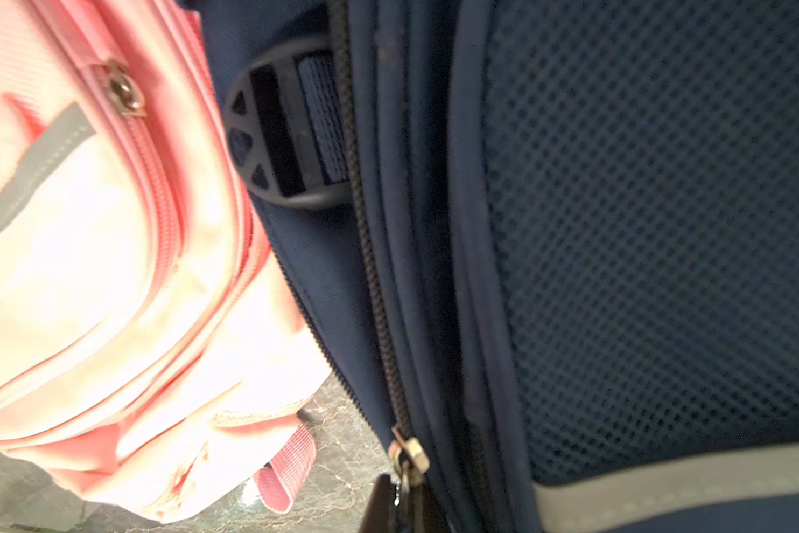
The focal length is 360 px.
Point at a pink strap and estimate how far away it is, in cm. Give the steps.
Location: (281, 479)
Edges: (262, 501), (314, 444)
Size in pixels = √((314 − 262)² + (501 − 444)²) = 77 px
Actual size ≈ 4.5 cm
Depth = focal length × actual size / size in pixels = 360 × 4.5 / 77 = 21.0 cm
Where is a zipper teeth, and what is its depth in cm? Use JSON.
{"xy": [370, 273], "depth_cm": 8.2}
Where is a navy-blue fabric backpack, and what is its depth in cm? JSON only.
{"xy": [654, 125], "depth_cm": 5.7}
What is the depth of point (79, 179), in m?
0.12
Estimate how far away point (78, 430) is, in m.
0.18
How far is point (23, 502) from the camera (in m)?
0.33
